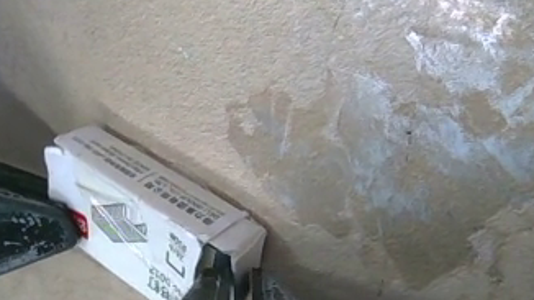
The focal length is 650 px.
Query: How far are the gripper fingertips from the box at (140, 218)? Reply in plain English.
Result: The box at (140, 218) lies roughly 2.9 centimetres from the fingertips.
